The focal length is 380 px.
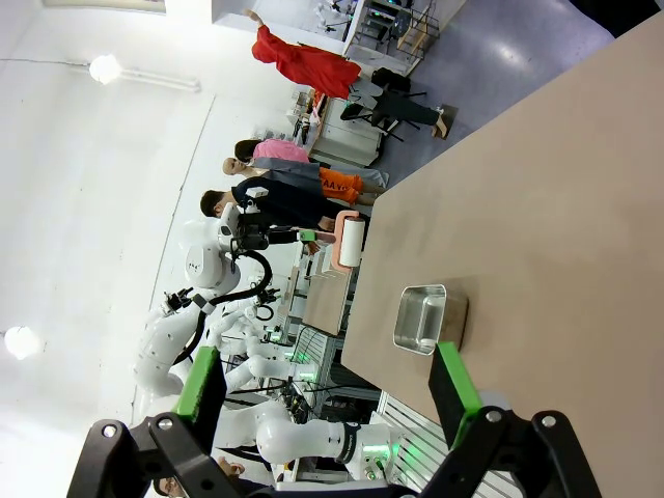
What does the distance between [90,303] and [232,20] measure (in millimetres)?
4224

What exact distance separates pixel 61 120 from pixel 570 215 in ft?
20.749

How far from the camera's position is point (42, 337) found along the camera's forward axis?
4183 mm

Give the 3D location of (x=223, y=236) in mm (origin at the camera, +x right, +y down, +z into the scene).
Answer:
(-252, -42, 837)

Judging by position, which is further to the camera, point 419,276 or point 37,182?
point 37,182

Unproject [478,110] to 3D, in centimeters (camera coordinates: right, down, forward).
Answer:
(98.7, -98.1, 231.5)

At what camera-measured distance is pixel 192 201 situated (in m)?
5.133

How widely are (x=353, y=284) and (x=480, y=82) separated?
169.9 cm

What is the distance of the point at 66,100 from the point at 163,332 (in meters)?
5.802

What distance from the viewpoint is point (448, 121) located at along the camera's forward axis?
8.956ft

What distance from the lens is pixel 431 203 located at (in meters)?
0.881

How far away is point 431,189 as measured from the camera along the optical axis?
0.901 m

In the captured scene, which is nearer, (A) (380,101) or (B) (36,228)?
(A) (380,101)

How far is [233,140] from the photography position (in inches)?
212.36

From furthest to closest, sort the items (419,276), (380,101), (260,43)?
(380,101)
(260,43)
(419,276)

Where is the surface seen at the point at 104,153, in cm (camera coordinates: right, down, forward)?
(-336.4, -148.8, 468.4)

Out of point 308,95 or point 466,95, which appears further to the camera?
point 308,95

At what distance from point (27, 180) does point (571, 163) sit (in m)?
6.244

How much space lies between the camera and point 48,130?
434.7 centimetres

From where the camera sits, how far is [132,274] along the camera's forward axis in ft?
15.597

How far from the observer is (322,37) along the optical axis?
414.6cm

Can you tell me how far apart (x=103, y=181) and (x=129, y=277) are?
4.780 feet

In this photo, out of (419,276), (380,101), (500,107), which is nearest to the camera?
(419,276)
